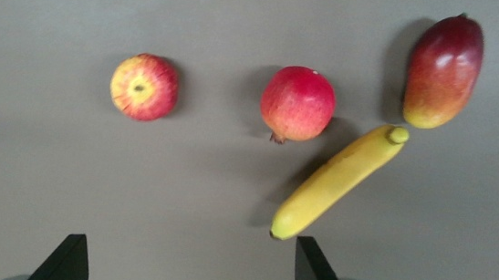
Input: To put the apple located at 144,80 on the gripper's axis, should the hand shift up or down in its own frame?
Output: up
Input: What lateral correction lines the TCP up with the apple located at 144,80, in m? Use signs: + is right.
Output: -0.061
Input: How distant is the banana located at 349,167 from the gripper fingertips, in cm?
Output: 28.3
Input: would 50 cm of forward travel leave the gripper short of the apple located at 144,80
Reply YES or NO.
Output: NO
